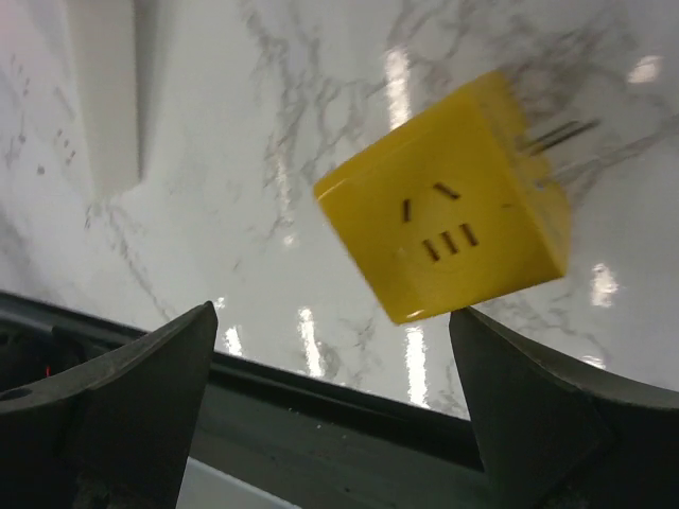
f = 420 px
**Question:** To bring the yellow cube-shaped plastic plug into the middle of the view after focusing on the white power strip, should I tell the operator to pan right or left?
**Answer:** Right.

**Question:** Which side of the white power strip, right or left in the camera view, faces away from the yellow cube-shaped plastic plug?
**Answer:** Left.

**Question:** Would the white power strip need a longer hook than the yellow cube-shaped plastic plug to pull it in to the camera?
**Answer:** Yes.

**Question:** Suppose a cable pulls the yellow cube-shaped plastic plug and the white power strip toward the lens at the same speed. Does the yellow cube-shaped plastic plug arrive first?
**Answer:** Yes.

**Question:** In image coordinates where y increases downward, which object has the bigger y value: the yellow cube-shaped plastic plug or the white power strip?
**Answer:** The yellow cube-shaped plastic plug.

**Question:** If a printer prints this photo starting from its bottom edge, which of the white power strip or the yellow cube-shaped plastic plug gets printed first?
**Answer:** The yellow cube-shaped plastic plug.

